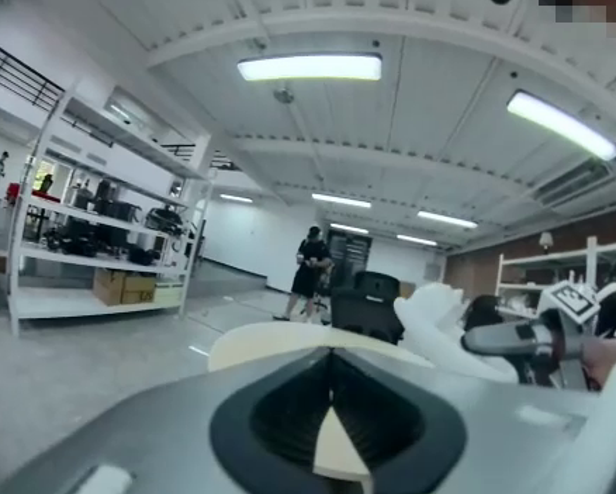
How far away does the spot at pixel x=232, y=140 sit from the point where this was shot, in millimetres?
Around 3112 millimetres.

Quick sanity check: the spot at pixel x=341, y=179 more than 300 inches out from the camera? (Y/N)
N.

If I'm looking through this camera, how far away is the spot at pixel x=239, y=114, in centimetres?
Around 247.1 centimetres.

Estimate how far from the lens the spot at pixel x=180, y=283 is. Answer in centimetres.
Around 237.2 centimetres.

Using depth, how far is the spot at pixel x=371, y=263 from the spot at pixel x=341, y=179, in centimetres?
Around 238.5 centimetres.

